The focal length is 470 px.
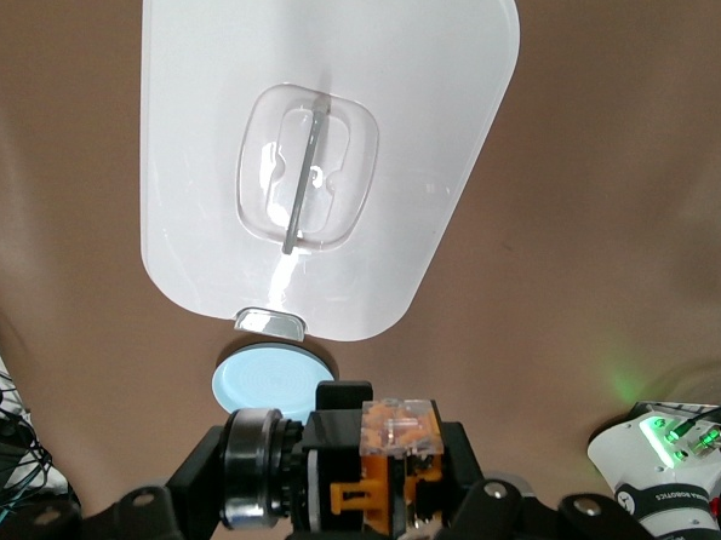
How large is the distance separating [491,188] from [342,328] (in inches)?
9.31

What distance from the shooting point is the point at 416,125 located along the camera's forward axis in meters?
0.33

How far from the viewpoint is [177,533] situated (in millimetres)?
94

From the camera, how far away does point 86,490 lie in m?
0.90

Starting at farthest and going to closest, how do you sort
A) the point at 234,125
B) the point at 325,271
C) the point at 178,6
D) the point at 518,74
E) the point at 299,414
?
the point at 299,414
the point at 518,74
the point at 325,271
the point at 234,125
the point at 178,6

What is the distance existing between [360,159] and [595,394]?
613 millimetres

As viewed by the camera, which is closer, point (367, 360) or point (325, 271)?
point (325, 271)

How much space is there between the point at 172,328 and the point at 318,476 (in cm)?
57.2

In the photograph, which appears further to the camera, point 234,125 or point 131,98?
point 131,98

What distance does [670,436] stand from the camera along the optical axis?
72.6cm

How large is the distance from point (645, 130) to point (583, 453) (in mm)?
602

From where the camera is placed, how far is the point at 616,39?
1.428ft

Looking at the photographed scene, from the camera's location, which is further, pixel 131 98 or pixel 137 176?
pixel 137 176

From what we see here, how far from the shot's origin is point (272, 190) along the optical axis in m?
0.36

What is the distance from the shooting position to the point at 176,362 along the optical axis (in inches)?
26.94

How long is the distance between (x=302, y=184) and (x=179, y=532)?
275 millimetres

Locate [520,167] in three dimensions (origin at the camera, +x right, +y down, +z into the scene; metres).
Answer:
(0.175, -0.112, 0.510)

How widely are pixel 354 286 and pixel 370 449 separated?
281 mm

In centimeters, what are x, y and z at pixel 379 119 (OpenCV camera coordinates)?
(1.3, -10.4, 32.4)

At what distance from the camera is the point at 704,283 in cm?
60.9

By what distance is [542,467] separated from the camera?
2.832 ft

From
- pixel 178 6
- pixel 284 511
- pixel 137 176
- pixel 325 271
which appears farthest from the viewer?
pixel 137 176

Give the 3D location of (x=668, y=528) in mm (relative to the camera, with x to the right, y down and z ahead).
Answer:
(425, 357, 636)
